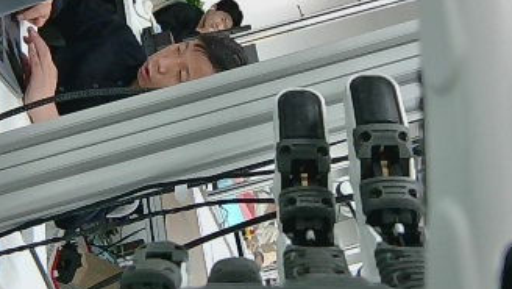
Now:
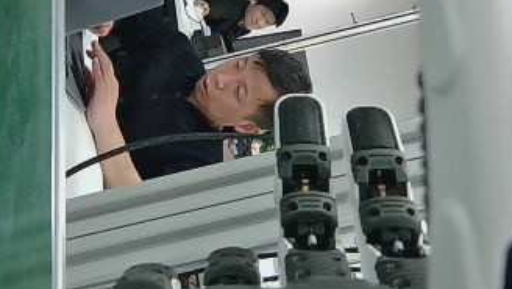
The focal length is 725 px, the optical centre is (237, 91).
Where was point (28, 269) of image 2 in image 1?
out of view
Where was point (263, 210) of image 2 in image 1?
[157, 142]
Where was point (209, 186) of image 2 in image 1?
[106, 123]
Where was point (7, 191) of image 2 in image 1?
out of view
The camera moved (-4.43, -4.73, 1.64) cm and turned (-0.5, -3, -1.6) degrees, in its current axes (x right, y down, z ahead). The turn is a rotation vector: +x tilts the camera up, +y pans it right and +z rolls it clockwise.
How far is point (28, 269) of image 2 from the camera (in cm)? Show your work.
Same point in image 1: out of view, so can't triangulate
Depth ≈ 28.8 cm
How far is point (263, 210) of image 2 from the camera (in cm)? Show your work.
Same point in image 1: (157, 142)
Lens distortion: small
Without the rotation = (157, 142) rotated by (0.5, 3, 1.6) degrees = (194, 134)
Shift in y = 134 − 210 = -76 px
Pixels from centre = 134 − 91 = 43 px
Depth = (focal length × move down − pixels from centre × move ahead) / shift = (725 × (-4.73) − 43 × 1.64) / (-76) = (-3429.25 − 70.52) / (-76) = -3499.77 / (-76) = 46.0 cm
